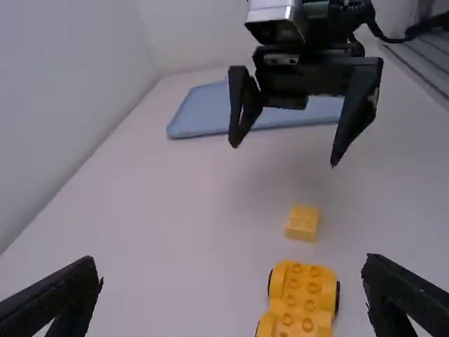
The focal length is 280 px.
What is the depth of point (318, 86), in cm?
26.7
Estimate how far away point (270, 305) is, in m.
0.235
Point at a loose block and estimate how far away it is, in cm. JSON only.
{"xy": [303, 222], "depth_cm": 30.9}
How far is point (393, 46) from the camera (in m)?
0.707
